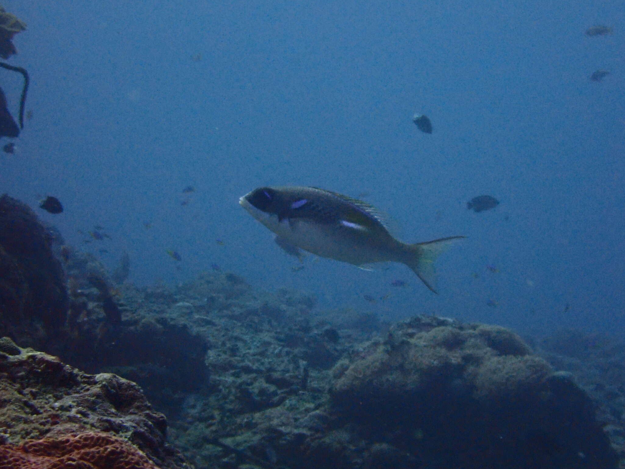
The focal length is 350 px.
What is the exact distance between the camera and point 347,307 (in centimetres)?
2525

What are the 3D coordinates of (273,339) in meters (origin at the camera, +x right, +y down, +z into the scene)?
(-1.15, 3.09, 10.31)

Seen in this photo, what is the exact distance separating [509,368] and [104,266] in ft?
73.3

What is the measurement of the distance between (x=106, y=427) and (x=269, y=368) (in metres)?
6.20

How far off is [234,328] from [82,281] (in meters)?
8.43

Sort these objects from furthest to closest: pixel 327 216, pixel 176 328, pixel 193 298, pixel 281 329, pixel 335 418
pixel 193 298 > pixel 281 329 > pixel 176 328 > pixel 335 418 > pixel 327 216

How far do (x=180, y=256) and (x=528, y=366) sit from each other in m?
13.8

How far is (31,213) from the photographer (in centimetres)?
606

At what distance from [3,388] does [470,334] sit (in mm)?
7285

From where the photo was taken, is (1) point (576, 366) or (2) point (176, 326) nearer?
(2) point (176, 326)

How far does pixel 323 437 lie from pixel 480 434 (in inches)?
102

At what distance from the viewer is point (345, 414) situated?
5.82m

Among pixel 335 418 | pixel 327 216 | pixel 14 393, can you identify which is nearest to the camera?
pixel 14 393

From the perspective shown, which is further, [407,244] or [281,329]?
[281,329]

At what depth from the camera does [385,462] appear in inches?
199

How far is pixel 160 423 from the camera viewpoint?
1924mm

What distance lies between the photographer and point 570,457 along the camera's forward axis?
543 cm

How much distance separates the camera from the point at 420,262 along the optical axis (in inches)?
120

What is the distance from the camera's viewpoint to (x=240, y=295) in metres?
18.2

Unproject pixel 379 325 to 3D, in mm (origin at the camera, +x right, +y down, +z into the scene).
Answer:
(3959, 5358, 20652)

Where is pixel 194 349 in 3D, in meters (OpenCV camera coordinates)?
(-2.44, 2.40, 7.28)

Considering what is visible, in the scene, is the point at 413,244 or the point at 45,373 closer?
the point at 45,373

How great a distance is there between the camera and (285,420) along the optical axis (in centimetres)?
548
